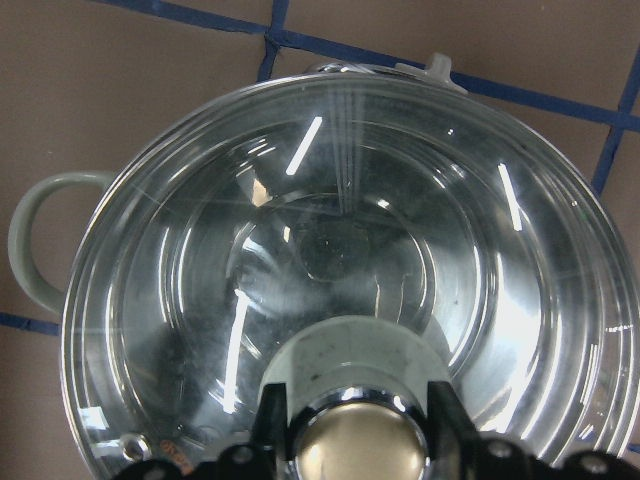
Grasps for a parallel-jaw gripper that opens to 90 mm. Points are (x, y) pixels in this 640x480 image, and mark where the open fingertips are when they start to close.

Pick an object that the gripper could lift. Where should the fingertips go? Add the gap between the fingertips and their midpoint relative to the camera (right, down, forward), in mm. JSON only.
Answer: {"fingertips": [[53, 161], [79, 299]], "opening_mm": 71, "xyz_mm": [-129, -4, 234]}

